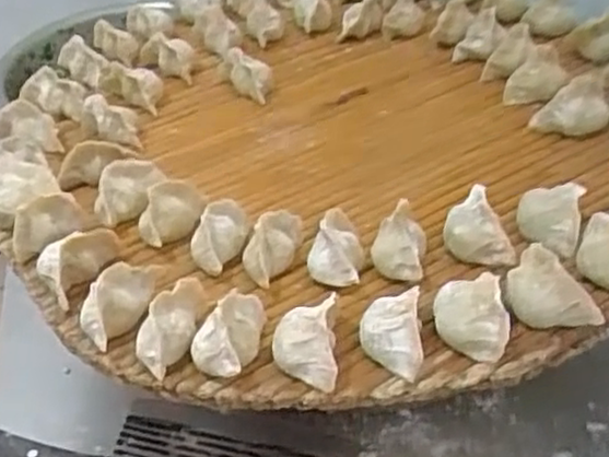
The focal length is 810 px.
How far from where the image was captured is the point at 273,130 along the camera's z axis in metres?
0.635

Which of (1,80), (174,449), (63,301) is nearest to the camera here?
(63,301)

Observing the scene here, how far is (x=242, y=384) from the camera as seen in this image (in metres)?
0.433

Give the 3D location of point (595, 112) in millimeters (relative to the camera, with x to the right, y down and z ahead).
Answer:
(209, -83, 592)

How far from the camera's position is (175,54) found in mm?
695

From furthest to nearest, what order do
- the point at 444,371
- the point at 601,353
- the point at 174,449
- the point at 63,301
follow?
the point at 601,353 → the point at 174,449 → the point at 63,301 → the point at 444,371

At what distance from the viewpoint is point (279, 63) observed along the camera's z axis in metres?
0.708

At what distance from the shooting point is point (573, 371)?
24.93 inches

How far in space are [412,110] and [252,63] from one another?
0.137 metres

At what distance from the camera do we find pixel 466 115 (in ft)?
2.056

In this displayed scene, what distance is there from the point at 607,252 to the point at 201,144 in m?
0.316

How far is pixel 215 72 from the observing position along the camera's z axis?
0.702 metres

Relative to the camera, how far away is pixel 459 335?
0.430 metres

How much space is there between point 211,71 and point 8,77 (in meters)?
0.372

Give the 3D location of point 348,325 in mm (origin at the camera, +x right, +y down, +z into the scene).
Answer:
(25, 56, 464)

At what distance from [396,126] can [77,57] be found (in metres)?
0.285

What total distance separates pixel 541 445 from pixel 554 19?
0.371m

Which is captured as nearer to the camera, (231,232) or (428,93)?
(231,232)

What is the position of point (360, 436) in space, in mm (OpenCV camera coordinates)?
(42, 158, 606)

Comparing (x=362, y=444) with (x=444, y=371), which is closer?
(x=444, y=371)

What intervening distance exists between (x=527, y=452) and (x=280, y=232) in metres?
0.254

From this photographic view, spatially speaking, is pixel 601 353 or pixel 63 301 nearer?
pixel 63 301

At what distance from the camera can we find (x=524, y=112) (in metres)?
0.627
